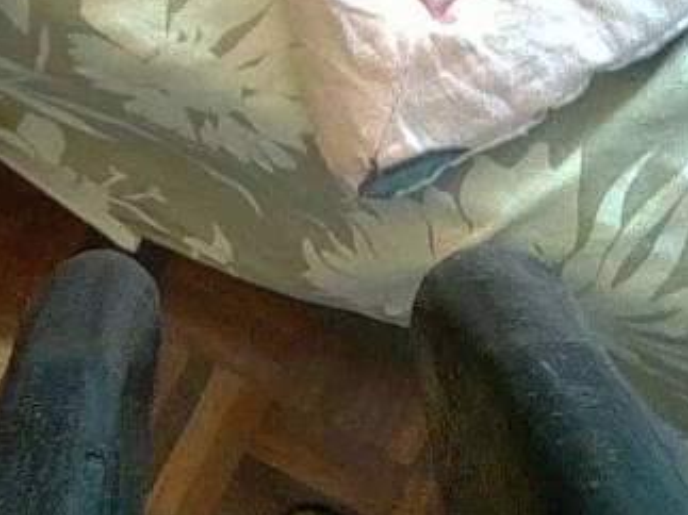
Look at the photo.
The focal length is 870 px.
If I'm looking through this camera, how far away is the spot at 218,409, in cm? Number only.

63.5

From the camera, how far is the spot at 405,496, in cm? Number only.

63.6

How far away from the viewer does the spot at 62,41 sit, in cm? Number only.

26.4

